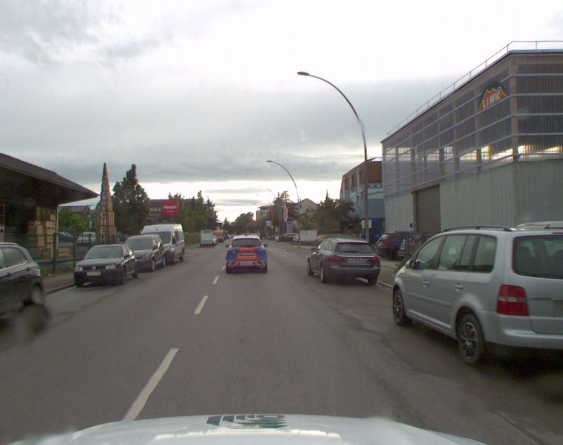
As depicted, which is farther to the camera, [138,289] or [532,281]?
[138,289]

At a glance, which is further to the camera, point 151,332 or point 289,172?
point 289,172

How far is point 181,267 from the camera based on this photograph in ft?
78.2

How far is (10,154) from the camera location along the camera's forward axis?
32579 mm

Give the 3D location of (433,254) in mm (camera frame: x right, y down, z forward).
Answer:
(2162, 462, 7143)

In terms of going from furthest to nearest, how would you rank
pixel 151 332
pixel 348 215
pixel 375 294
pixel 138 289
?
pixel 348 215 > pixel 138 289 > pixel 375 294 > pixel 151 332

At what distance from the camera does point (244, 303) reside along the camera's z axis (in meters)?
10.5

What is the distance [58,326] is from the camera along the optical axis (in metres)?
8.40

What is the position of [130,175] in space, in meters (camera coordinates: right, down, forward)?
(-15.58, -4.73, 47.52)

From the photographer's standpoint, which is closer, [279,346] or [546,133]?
[279,346]

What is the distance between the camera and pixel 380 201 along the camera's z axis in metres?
66.6

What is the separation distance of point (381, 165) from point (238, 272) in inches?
2027

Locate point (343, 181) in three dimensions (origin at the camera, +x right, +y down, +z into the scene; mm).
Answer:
(9619, -6516, 79430)

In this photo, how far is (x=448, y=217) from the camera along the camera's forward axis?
4023 cm

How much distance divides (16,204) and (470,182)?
121ft

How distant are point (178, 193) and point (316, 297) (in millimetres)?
58745

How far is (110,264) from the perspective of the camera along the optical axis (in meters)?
16.0

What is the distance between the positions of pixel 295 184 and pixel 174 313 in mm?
46477

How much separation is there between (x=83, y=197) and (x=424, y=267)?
38787mm

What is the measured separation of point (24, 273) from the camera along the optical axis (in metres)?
9.21

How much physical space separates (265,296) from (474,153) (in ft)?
93.3

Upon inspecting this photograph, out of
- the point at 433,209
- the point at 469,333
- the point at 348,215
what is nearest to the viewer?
the point at 469,333

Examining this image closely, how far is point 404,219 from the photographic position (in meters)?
50.6
